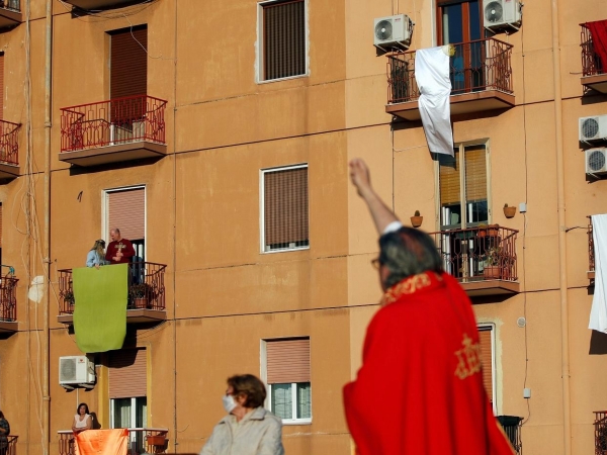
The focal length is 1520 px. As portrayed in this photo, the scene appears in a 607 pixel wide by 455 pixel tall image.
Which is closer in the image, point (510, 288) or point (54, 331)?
point (510, 288)

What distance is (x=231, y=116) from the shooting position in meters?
29.5

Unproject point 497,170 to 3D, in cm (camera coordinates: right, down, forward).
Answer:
(333, -98, 2620)

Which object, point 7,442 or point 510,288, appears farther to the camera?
point 7,442

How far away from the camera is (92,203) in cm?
3111

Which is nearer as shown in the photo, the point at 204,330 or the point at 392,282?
the point at 392,282

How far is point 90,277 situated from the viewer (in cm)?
2997

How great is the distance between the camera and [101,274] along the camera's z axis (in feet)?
97.7

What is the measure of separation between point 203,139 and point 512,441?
29.0 feet

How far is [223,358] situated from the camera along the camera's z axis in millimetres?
29000

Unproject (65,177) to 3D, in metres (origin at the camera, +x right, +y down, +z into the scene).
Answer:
(-4.95, -1.04, 31.64)

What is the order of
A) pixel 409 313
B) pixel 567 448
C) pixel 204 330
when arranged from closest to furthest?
pixel 409 313, pixel 567 448, pixel 204 330

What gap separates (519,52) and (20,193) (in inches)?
456

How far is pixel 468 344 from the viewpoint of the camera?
7.05 meters

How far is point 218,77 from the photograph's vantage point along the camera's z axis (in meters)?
29.7

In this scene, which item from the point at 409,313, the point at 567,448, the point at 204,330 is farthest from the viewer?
the point at 204,330

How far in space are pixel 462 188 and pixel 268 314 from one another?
4561 millimetres

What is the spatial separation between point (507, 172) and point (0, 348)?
470 inches

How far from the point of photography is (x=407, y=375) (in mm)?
6816

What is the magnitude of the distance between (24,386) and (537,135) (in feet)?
39.9

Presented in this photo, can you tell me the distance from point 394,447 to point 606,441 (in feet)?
59.2

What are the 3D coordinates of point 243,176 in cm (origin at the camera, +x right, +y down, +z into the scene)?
(-115, -98, 2923)

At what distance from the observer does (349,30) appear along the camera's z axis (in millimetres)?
28078
